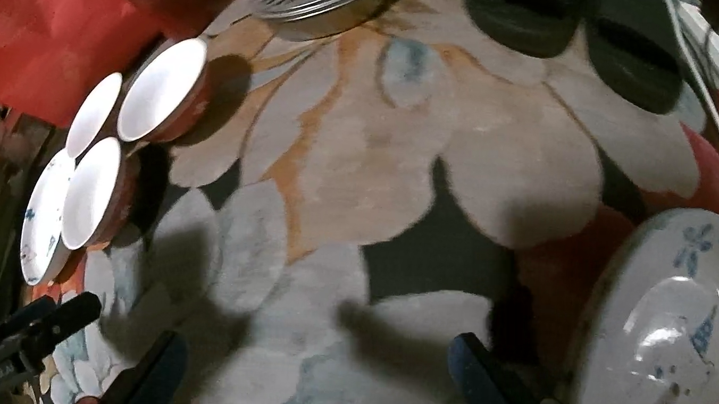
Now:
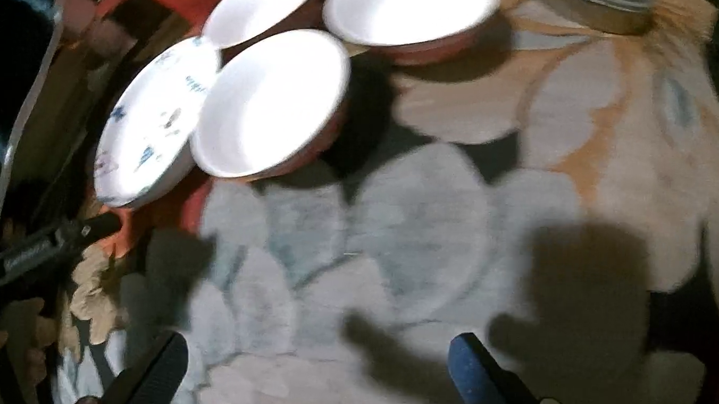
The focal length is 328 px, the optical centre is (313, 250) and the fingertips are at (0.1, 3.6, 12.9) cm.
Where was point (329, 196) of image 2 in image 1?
[138, 247]
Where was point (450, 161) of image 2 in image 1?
[197, 200]
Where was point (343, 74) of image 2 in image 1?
[118, 167]
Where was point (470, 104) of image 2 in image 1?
[211, 153]
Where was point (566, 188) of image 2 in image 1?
[271, 190]
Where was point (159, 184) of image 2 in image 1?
[52, 262]
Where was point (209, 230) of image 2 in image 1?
[88, 287]
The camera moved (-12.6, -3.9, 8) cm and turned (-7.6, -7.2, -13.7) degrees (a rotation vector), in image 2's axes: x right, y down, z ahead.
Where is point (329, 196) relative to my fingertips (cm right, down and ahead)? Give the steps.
Same point in image 1: (138, 247)
Lens distortion: too large to triangulate
Depth by eye: about 20.3 cm
Right of the camera = (x - centre x) * depth / focal length = (329 - 313) * 20.3 / 328 = 1.0 cm
Down from the camera = (y - centre y) * depth / focal length = (196 - 250) * 20.3 / 328 = -3.3 cm
From the fingertips = (right, down, depth) - fingertips = (1.0, -3.3, 20.3) - (0.1, 3.6, 12.9) = (0.9, -6.9, 7.4) cm
Between the fingers? no
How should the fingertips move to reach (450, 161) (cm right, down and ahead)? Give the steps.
Same point in image 1: (197, 200)
Lens distortion: too large to triangulate
Depth by eye: about 17.2 cm
Right of the camera: about 7.9 cm
Down from the camera: about -5.1 cm
From the fingertips = (right, down, depth) - fingertips = (7.9, -5.1, 17.2) - (0.1, 3.6, 12.9) = (7.8, -8.7, 4.3) cm
Between the fingers? no
